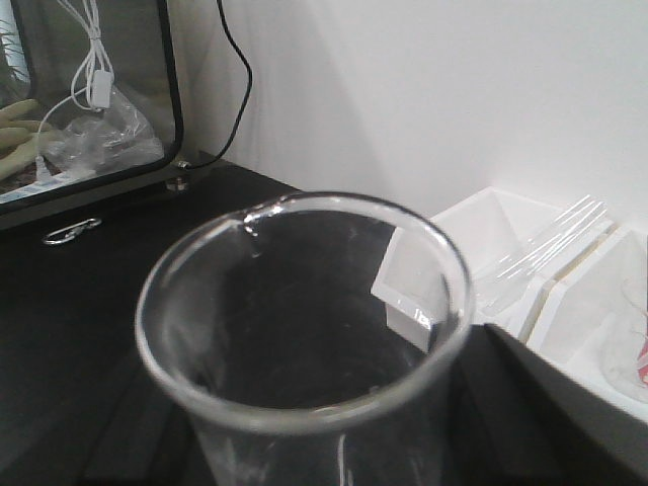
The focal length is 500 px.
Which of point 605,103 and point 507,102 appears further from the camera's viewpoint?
point 507,102

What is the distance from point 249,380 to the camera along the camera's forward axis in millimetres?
119

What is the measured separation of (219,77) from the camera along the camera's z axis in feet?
3.36

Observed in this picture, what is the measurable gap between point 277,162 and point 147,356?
90.5cm

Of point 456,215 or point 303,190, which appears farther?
point 303,190

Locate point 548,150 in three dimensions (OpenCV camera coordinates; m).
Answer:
(0.269, -0.092, 0.601)

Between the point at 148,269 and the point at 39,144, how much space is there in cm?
27.5

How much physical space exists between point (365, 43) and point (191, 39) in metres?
0.47

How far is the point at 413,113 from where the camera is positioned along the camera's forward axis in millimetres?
722

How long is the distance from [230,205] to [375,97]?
328 millimetres

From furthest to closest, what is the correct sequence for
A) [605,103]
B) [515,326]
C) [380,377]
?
1. [605,103]
2. [515,326]
3. [380,377]

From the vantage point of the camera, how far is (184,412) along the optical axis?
0.09 metres

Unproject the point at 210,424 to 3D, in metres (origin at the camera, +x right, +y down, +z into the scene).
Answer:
(-0.018, 0.032, 0.082)

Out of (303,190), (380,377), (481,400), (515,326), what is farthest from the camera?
(303,190)

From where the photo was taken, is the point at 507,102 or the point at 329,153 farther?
the point at 329,153

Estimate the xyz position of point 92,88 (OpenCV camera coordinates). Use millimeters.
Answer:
(-368, -223, 808)

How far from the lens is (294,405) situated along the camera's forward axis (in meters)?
0.12

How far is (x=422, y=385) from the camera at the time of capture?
0.08 metres

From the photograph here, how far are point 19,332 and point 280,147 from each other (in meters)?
0.54

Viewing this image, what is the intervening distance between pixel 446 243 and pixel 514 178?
0.58m

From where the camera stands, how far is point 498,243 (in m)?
0.66

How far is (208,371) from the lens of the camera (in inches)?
4.21

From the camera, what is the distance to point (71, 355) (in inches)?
21.79
